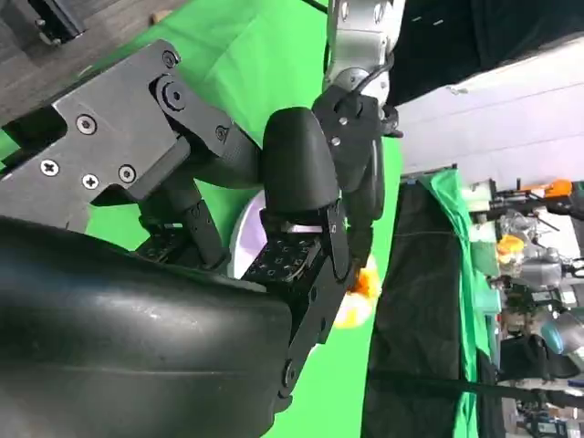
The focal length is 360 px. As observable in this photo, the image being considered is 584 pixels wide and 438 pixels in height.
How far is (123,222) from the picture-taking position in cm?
27.6

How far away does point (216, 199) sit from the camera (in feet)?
1.167

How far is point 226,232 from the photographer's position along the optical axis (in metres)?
0.362
